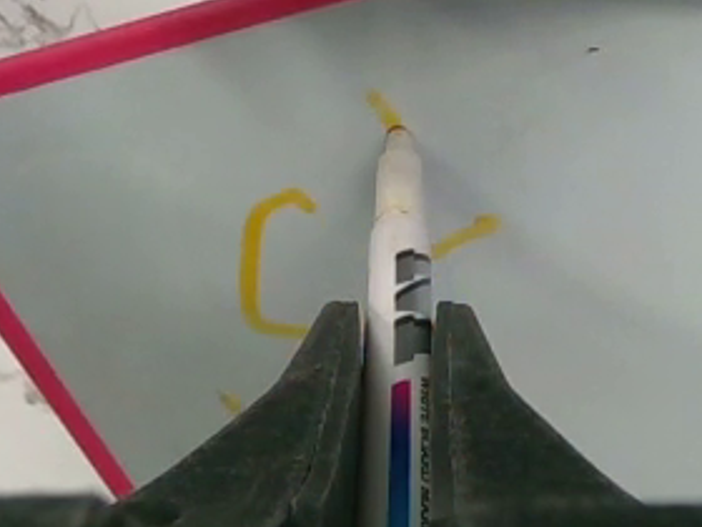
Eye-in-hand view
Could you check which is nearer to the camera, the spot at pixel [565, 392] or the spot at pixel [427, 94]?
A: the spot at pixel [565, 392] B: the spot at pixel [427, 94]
B: the spot at pixel [427, 94]
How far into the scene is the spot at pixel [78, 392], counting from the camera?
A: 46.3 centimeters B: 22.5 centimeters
B: 22.5 centimeters
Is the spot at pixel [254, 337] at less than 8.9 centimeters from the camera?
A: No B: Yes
A: No
